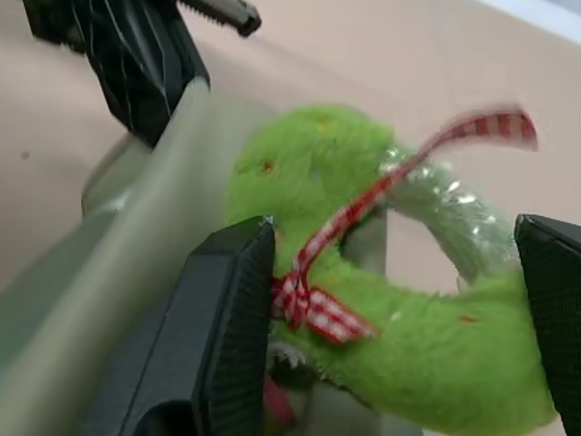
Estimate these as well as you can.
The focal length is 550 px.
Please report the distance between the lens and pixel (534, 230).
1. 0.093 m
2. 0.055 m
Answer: 1.
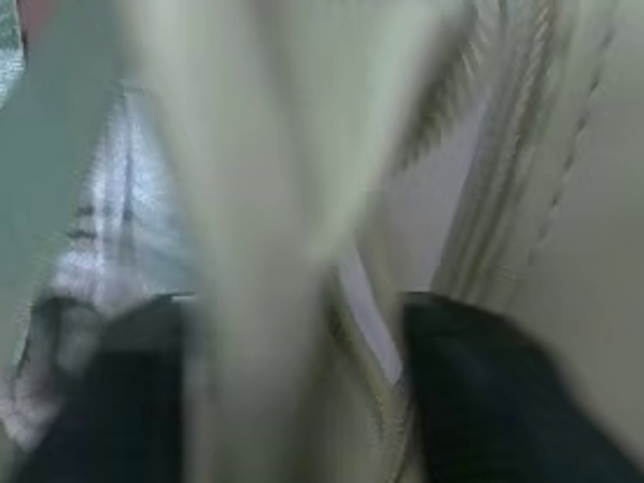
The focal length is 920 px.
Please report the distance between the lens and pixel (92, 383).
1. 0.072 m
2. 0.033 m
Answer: 1.
